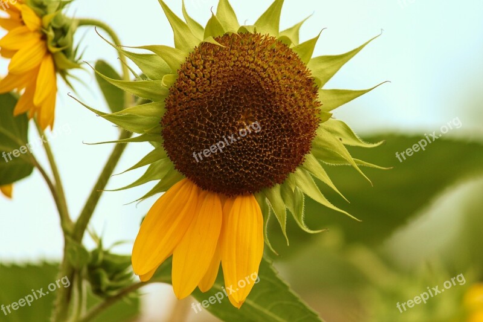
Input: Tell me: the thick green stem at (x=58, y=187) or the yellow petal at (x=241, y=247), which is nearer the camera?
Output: The yellow petal
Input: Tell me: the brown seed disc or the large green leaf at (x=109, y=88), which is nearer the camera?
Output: The brown seed disc
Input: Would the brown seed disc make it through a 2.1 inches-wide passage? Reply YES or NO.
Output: NO
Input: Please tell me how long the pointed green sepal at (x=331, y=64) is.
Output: 1.7 inches
